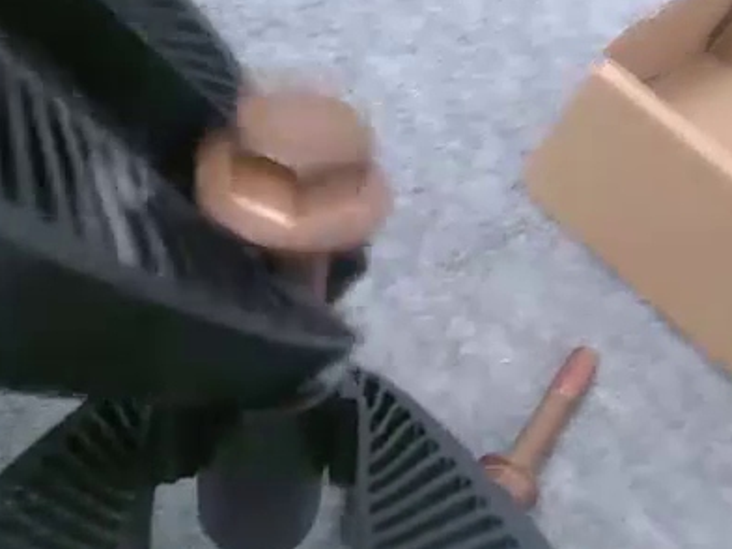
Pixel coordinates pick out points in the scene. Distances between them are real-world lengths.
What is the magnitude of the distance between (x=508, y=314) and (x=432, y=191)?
2.30 inches

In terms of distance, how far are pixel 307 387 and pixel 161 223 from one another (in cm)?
3.6

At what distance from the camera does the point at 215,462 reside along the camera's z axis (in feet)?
0.401

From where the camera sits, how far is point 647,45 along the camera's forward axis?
36.0cm

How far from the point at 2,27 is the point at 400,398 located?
69 mm

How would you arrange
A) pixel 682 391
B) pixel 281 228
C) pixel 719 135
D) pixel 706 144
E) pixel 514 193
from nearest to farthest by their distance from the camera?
pixel 281 228 → pixel 706 144 → pixel 682 391 → pixel 514 193 → pixel 719 135

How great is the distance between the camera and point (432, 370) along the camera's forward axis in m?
0.289

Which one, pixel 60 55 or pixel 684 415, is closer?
pixel 60 55

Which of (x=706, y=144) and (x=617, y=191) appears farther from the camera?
(x=617, y=191)

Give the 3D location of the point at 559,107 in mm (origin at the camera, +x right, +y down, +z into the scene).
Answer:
(89, -77, 389)

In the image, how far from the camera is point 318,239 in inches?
3.87

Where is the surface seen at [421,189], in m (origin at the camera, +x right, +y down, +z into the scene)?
(0.022, -0.034, 0.333)

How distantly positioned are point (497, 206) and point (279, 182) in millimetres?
253

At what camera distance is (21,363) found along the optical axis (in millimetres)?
73

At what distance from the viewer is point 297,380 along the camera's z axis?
4.23 inches

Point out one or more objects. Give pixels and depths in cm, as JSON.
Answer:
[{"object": "dark sleeve", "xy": [262, 482], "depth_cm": 12.3}]

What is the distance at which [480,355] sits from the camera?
11.74 inches

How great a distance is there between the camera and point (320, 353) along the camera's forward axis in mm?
105
